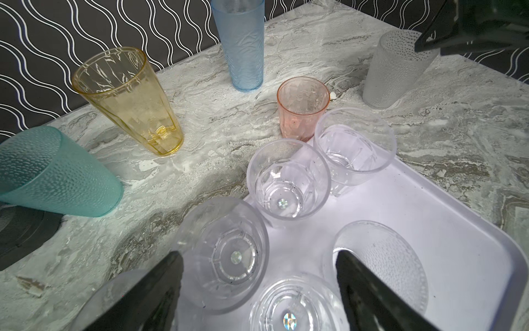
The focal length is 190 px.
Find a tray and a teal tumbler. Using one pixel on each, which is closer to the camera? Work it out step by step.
Tray: at (474, 262), depth ≈ 21.2 cm
Teal tumbler: at (54, 178), depth ≈ 19.1 cm
Compare the depths: 19.1 < 21.2
Answer: teal tumbler
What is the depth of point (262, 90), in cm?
38.2
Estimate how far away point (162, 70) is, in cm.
44.0
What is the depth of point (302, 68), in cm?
40.7
